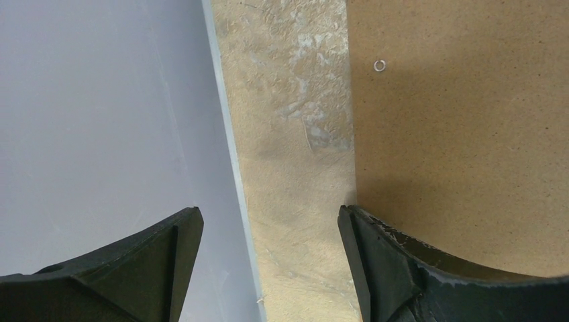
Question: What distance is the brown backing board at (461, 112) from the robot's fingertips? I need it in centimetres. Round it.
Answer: 9 cm

